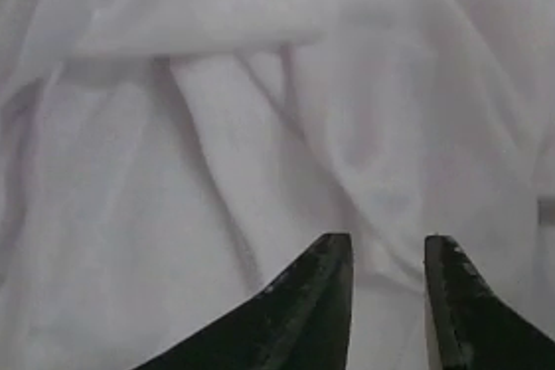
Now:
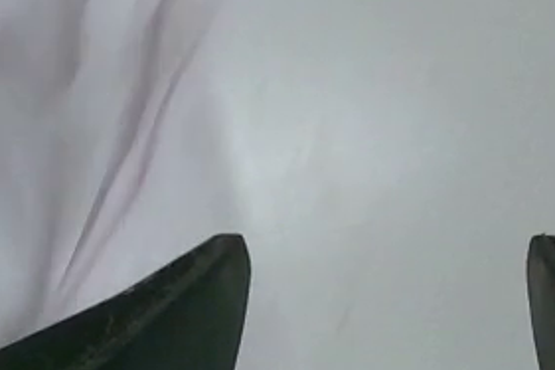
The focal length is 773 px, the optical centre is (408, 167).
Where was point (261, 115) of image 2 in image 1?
out of view
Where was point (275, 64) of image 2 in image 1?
out of view
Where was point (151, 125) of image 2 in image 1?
out of view
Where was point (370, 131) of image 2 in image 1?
out of view
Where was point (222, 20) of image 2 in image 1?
out of view
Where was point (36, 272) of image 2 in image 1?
out of view
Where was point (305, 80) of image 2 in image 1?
out of view
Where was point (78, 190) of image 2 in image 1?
out of view
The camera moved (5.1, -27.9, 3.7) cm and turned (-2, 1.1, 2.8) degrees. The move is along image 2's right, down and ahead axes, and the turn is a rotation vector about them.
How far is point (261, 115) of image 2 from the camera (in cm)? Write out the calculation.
In image 1: out of view, so can't triangulate
Depth ≈ 27.1 cm
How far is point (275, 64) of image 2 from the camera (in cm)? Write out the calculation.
In image 1: out of view, so can't triangulate
Depth ≈ 27.5 cm
